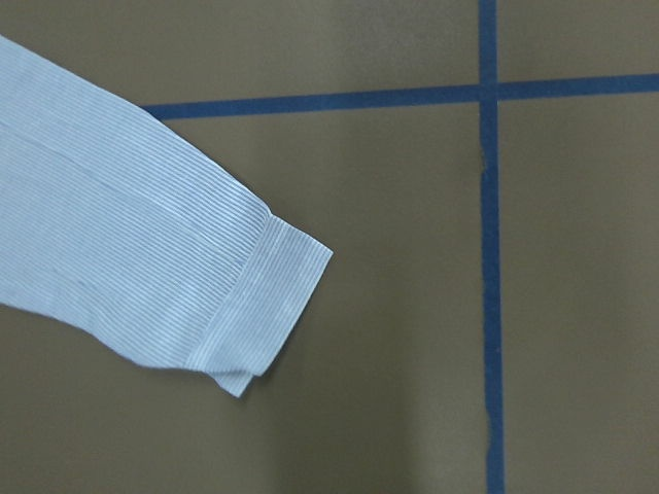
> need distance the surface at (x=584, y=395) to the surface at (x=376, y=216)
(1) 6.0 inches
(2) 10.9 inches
(1) 6.0 inches
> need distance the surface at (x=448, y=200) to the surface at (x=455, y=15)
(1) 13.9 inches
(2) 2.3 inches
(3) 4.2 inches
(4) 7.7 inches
(3) 4.2 inches
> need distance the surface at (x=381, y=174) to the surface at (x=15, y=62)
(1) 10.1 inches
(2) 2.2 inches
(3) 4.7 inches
(1) 10.1 inches
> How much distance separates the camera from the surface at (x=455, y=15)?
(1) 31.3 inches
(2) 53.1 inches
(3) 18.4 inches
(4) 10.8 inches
(4) 10.8 inches
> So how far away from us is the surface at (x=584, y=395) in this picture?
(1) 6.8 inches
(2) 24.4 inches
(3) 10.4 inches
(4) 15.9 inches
(3) 10.4 inches
